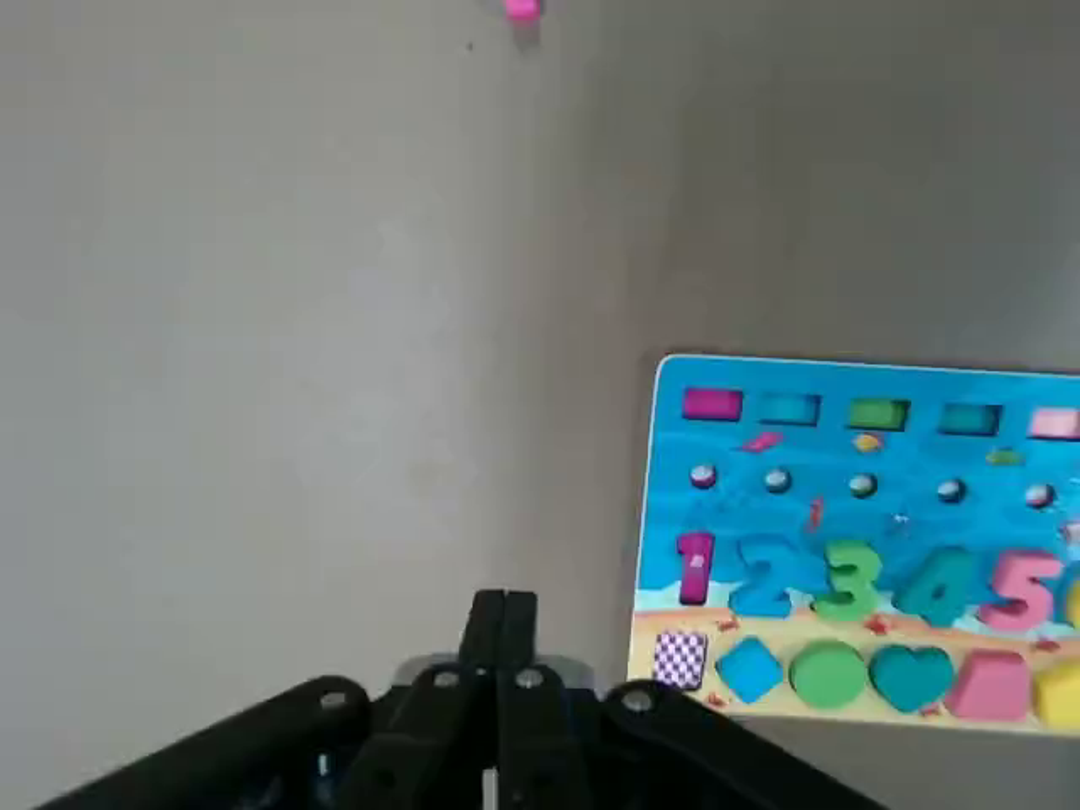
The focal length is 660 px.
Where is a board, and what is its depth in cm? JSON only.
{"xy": [861, 539], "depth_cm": 29.3}
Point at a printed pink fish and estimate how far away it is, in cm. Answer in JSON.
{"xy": [766, 439], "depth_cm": 28.3}
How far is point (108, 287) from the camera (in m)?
0.279
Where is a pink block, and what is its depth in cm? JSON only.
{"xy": [991, 691], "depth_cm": 30.8}
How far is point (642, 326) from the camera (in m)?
0.274
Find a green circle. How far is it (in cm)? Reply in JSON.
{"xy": [831, 679], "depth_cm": 31.0}
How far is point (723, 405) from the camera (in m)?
0.280
